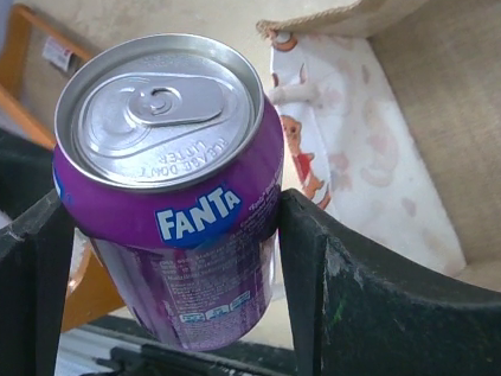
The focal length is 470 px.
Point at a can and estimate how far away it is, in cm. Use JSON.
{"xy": [169, 150], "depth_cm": 10.9}
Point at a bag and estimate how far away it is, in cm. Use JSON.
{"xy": [460, 48], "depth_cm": 35.1}
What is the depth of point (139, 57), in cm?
13.1
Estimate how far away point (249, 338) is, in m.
0.532
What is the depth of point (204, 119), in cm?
11.2
